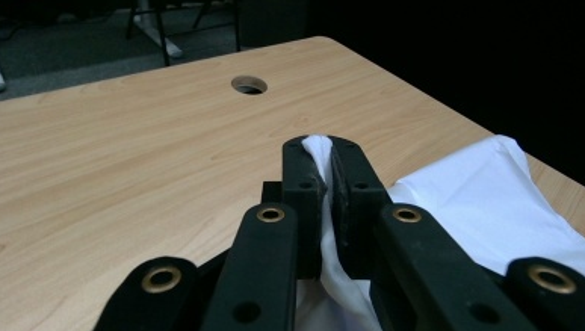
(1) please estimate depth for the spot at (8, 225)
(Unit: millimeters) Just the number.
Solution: 244
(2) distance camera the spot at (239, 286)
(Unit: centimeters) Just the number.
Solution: 5.4
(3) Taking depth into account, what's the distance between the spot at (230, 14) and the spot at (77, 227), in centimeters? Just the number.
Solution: 233.7
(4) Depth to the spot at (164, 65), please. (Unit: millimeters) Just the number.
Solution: 1684
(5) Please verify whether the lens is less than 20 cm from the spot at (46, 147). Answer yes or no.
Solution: No
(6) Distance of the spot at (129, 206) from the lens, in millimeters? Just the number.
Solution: 276
